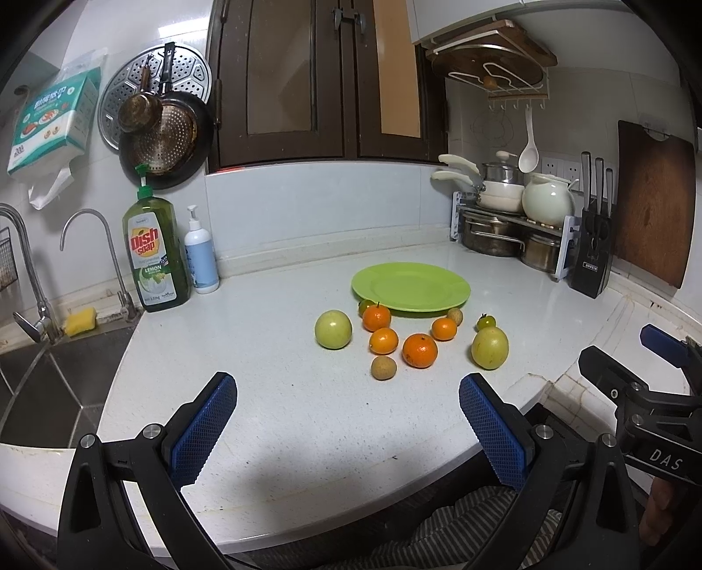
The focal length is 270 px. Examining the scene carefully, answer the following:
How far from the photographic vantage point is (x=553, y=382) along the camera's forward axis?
9.81 inches

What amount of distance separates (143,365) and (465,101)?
3.545 feet

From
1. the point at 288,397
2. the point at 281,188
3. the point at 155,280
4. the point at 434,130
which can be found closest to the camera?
the point at 288,397

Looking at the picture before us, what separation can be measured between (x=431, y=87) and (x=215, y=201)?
0.773 m

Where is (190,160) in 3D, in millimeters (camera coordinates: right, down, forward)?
(-328, -287, 436)

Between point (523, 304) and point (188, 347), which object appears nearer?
point (188, 347)

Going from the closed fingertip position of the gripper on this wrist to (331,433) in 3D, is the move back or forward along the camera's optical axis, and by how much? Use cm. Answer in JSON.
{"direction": "forward", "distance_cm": 9.4}

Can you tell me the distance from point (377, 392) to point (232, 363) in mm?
186

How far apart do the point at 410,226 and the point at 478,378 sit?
733mm

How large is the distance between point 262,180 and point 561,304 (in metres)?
0.704

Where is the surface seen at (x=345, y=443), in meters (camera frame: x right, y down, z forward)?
(-0.002, 0.129, 0.216)

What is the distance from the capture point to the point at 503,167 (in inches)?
24.29

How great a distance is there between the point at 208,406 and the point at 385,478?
0.165 meters

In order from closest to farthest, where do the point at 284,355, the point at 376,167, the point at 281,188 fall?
1. the point at 284,355
2. the point at 281,188
3. the point at 376,167

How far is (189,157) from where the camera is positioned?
0.430 m

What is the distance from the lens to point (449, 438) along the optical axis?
8.28 inches

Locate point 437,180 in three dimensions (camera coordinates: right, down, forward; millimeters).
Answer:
(278, -364, 749)

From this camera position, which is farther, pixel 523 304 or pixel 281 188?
pixel 281 188

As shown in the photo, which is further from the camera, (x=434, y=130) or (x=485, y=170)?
(x=434, y=130)

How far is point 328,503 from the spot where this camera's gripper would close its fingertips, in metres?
0.126

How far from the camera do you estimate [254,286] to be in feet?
1.766

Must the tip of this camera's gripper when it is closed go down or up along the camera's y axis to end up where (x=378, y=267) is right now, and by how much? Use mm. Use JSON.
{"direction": "up", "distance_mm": 98}

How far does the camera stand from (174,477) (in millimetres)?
53

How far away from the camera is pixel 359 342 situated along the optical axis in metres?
0.356

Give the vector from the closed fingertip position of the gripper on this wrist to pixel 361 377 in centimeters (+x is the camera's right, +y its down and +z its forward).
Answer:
(1.6, 5.5, 16.4)

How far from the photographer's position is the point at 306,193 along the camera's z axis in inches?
24.03

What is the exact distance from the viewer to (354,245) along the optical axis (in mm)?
703
